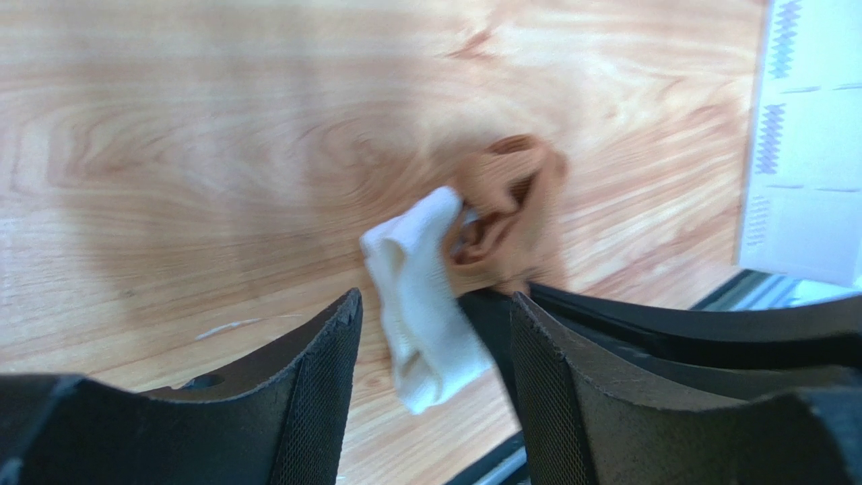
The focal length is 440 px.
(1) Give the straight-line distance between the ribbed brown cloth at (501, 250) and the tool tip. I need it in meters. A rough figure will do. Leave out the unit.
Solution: 0.03
